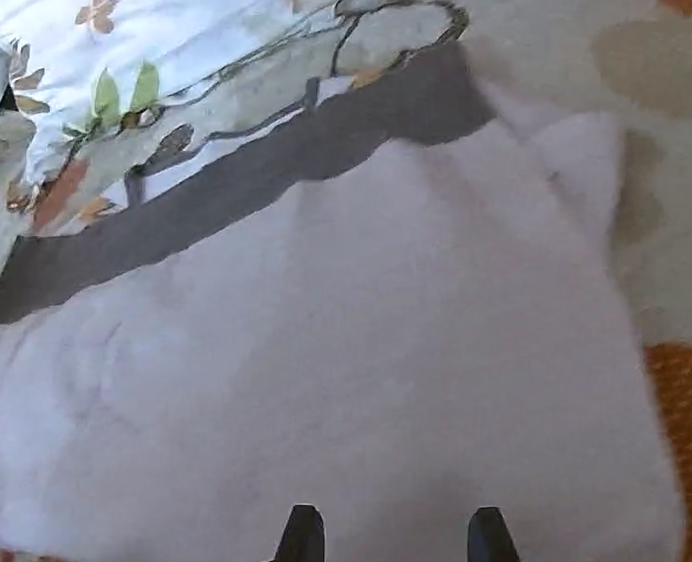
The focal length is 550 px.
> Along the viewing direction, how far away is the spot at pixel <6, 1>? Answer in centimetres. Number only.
46.3
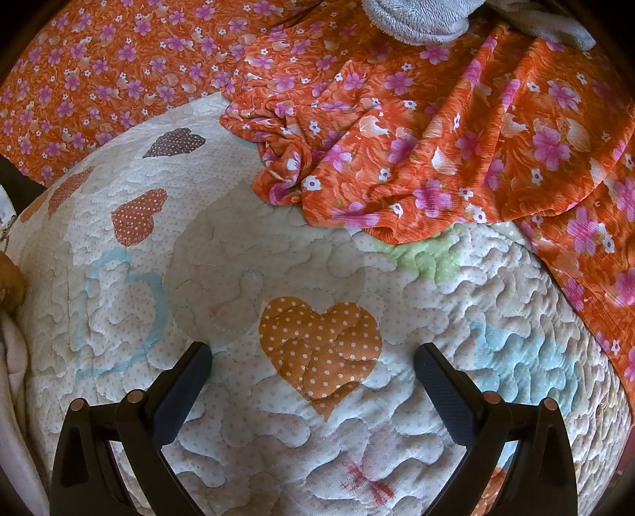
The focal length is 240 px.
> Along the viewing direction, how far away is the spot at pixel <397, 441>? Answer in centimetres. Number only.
9.2
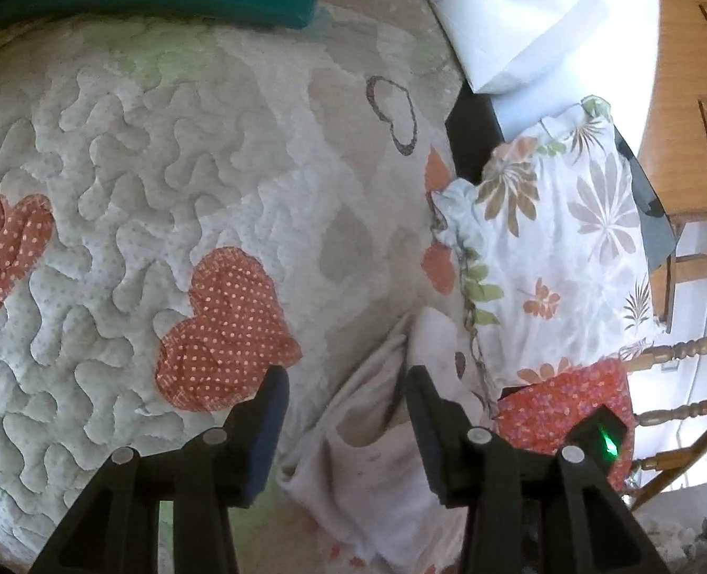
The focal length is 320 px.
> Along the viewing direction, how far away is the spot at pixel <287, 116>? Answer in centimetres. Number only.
20.3
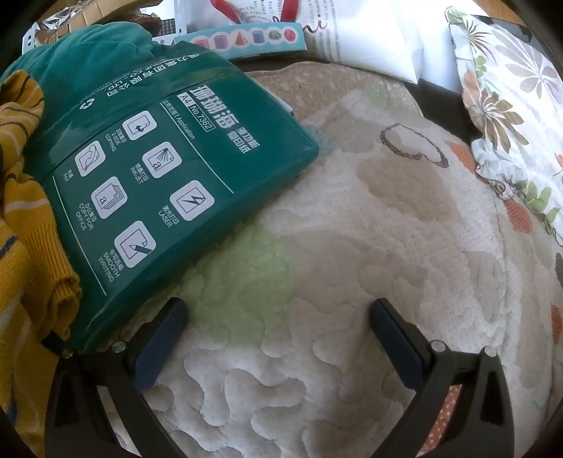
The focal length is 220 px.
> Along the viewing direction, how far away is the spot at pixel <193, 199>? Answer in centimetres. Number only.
11.2
